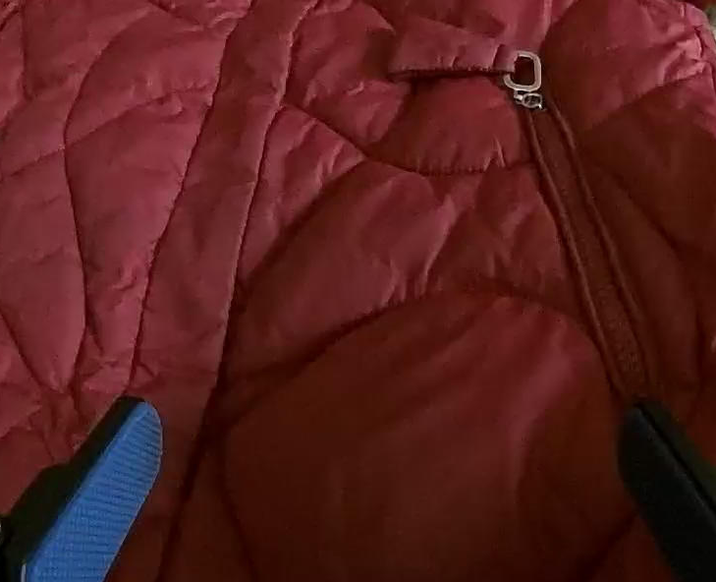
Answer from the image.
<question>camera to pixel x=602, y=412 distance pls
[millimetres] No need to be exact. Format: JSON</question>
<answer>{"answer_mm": 154}</answer>
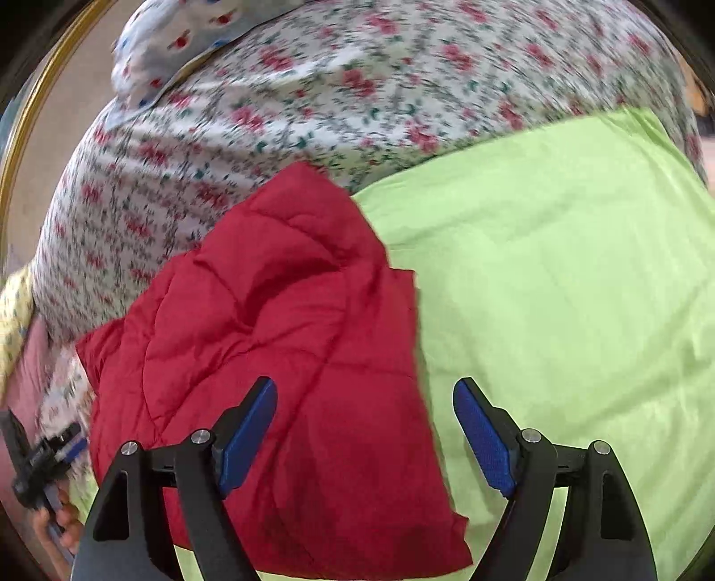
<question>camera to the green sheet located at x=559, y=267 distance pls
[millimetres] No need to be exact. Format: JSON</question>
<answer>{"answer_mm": 176}</answer>
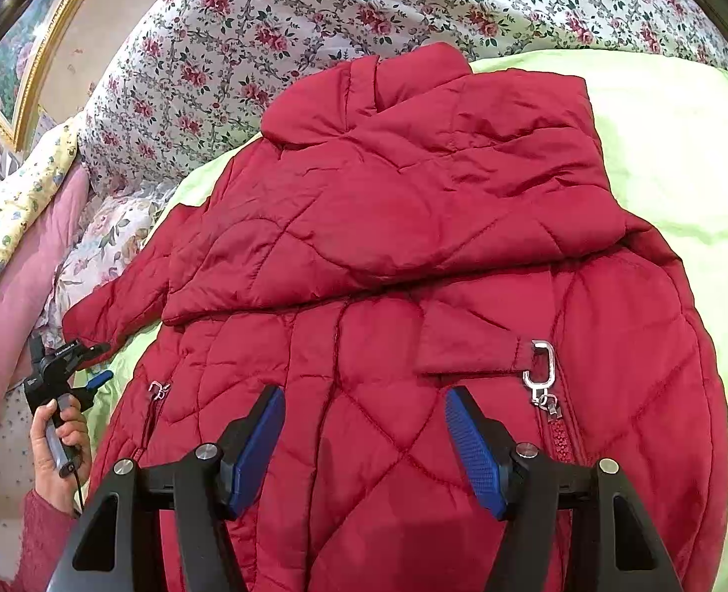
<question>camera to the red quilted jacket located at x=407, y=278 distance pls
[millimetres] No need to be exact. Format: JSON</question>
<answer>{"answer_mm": 170}</answer>
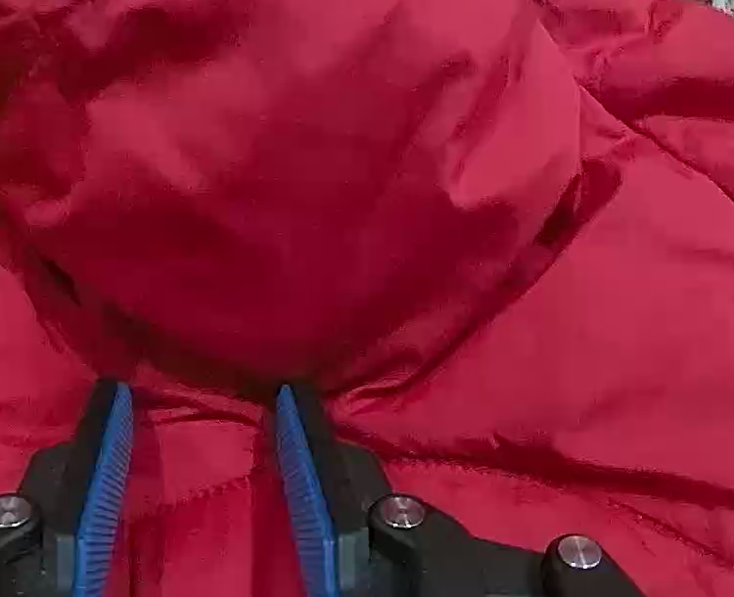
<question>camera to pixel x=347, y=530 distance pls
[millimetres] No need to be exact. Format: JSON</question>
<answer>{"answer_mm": 81}</answer>
